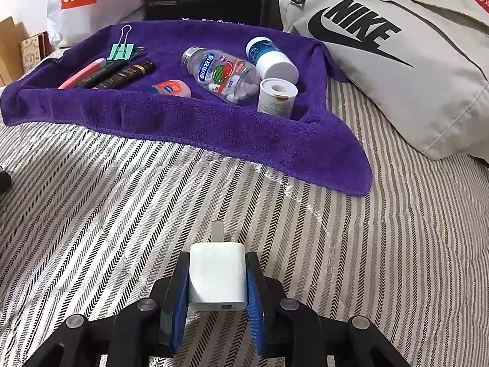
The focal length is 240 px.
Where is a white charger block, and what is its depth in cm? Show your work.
Position in the image: (217, 265)
Edges: (189, 276), (246, 276)
Size in pixels = 246 - 189 = 57 px
True size ~ 2.5 cm
Depth = focal length * true size / size in pixels = 240 * 2.5 / 57 = 10.5 cm
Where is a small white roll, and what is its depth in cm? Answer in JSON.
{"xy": [277, 93], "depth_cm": 15.7}
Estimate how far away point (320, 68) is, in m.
0.188
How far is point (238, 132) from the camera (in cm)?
14.9
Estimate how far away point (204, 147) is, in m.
0.170
